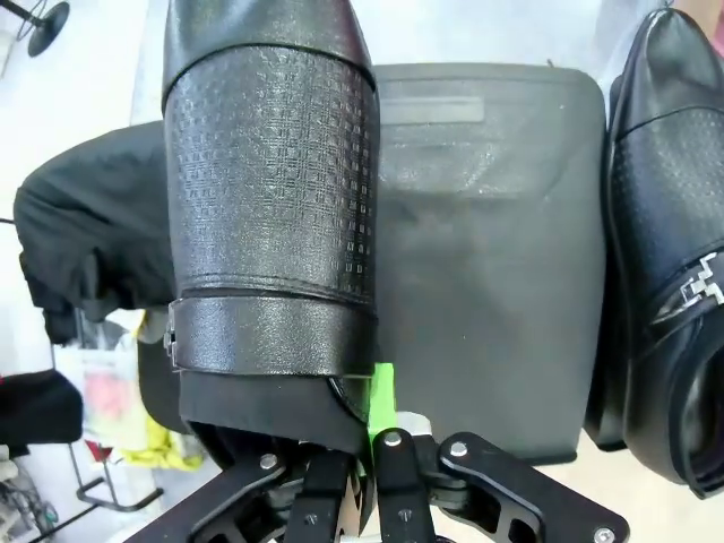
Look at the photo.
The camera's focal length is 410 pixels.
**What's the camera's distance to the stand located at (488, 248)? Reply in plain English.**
22 cm.

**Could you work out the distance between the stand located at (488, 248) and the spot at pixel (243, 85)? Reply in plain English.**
Around 16 cm, point to point.

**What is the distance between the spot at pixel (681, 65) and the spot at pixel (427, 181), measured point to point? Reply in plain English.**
Roughly 16 cm.

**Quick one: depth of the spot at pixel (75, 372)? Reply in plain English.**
Looks like 120 cm.

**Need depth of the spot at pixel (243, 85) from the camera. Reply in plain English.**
It's 10 cm away.

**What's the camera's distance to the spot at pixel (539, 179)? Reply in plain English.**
21 cm from the camera.

